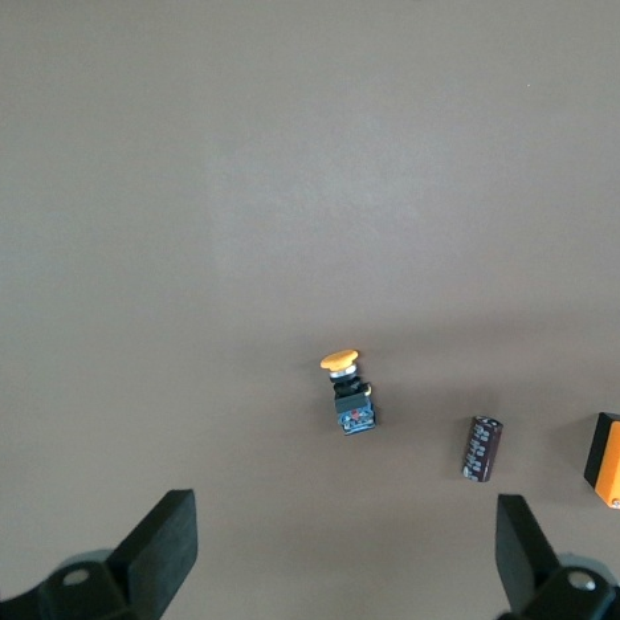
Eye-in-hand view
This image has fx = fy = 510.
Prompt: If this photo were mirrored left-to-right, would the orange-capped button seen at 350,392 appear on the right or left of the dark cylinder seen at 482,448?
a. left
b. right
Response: b. right

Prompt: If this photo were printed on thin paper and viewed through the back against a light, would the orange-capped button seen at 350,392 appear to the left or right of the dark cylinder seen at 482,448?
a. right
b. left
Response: a. right

